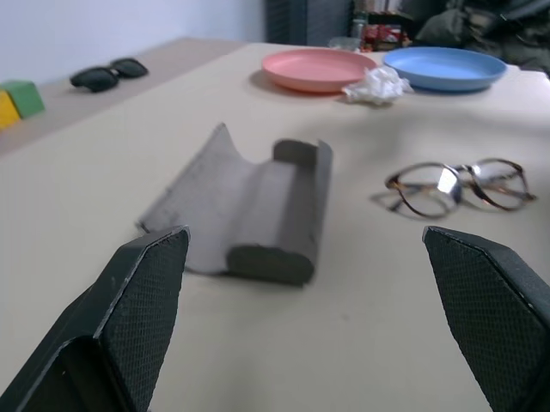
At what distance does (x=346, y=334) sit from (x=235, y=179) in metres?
0.175

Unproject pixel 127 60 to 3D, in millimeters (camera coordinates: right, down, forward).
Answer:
(-259, -264, 600)

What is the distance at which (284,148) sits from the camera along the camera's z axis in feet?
1.054

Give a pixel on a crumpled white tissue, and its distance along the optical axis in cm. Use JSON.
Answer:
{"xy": [375, 85], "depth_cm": 46.5}

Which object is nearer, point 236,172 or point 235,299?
point 235,299

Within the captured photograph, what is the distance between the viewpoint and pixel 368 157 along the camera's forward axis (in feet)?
1.132

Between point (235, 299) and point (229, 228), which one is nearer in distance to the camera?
point (235, 299)

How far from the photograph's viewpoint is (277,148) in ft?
1.062

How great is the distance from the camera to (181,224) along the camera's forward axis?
23.8 cm

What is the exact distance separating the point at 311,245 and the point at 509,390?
150mm

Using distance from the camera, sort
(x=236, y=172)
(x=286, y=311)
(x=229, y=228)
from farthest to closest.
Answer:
(x=236, y=172) > (x=229, y=228) > (x=286, y=311)

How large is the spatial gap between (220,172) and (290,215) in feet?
0.258

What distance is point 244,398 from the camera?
0.156 meters

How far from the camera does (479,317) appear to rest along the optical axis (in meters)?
0.075

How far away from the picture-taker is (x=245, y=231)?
0.255 m

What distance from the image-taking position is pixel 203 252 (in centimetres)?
23.4

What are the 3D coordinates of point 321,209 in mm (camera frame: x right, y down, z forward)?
(36, 1, 255)

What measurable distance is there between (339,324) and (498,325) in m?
0.129
